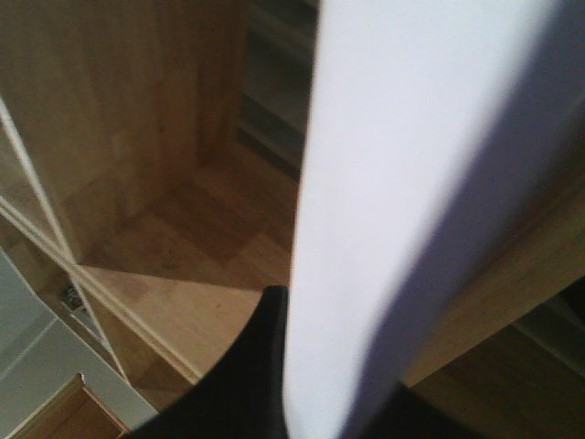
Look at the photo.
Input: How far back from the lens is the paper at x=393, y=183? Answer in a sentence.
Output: Along the camera's viewing axis, the paper at x=393, y=183 is 1.9 inches out.
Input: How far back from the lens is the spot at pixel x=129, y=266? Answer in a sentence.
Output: Along the camera's viewing axis, the spot at pixel x=129, y=266 is 22.2 inches out.
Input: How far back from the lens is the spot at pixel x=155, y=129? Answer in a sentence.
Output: Along the camera's viewing axis, the spot at pixel x=155, y=129 is 20.6 inches out.
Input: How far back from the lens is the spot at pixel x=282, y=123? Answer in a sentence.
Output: Along the camera's viewing axis, the spot at pixel x=282, y=123 is 29.3 inches out.
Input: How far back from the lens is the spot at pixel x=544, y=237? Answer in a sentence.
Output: Along the camera's viewing axis, the spot at pixel x=544, y=237 is 8.7 inches out.
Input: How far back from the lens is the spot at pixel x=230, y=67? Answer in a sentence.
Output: Along the camera's viewing axis, the spot at pixel x=230, y=67 is 22.7 inches out.
